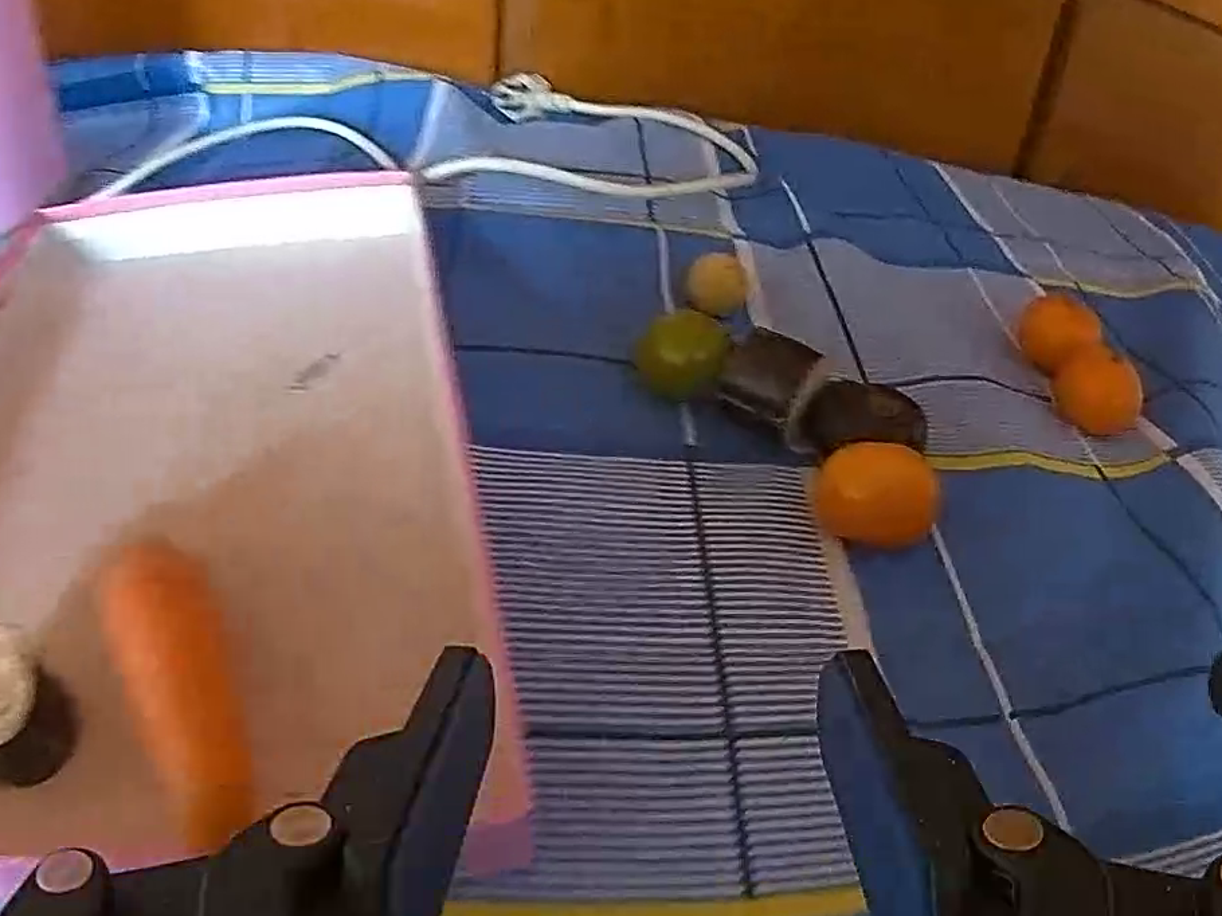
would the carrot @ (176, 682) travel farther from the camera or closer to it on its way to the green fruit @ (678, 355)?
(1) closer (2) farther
(2)
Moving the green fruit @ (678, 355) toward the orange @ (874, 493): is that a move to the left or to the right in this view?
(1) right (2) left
(1)
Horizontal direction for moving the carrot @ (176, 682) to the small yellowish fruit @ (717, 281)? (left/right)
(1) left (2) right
(2)
